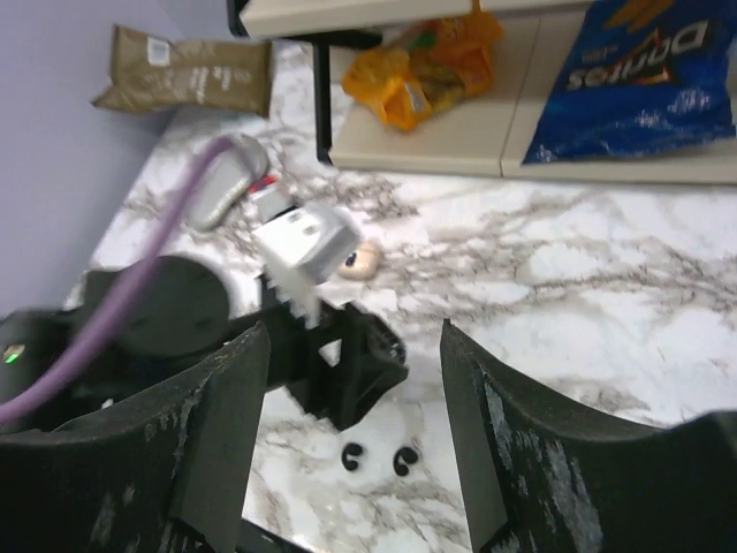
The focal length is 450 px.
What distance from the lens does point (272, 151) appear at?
2.296 feet

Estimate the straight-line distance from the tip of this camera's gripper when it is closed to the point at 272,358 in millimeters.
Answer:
159

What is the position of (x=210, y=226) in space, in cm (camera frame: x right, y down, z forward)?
(-23.7, -7.7, 66.2)

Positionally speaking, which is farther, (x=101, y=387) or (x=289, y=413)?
(x=289, y=413)

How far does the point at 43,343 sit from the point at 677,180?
53.0 cm

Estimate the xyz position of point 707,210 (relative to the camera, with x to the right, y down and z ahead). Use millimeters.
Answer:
(322, -66, 428)

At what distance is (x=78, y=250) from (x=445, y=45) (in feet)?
2.196

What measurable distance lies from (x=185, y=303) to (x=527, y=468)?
19.1cm

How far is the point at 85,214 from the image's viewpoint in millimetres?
766

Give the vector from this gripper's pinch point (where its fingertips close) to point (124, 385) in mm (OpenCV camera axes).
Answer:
(-111, 31, 65)

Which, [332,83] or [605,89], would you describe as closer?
[605,89]

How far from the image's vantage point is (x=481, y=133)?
0.534m

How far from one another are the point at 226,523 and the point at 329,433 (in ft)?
1.233

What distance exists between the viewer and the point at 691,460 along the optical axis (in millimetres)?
37

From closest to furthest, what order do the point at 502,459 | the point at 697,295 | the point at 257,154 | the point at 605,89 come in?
1. the point at 502,459
2. the point at 697,295
3. the point at 605,89
4. the point at 257,154

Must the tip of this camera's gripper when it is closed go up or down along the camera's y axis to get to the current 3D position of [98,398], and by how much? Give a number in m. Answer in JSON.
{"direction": "down", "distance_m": 0.041}

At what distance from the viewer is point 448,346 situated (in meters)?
0.134

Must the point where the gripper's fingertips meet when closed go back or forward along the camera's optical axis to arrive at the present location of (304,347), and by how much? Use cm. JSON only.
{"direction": "forward", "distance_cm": 14.9}

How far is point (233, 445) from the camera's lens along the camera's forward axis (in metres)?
0.110

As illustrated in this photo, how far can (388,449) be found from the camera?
1.436ft

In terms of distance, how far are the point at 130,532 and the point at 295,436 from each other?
43.3 centimetres

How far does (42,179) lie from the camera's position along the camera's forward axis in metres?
0.702

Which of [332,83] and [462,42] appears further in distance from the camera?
[332,83]

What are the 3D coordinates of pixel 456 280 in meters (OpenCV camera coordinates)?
(0.092, 0.002, 0.491)

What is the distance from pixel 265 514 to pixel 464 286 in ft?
1.019

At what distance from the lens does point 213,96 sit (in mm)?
718

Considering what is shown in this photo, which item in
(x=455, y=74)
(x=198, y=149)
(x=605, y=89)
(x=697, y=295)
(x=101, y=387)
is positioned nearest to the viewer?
(x=101, y=387)
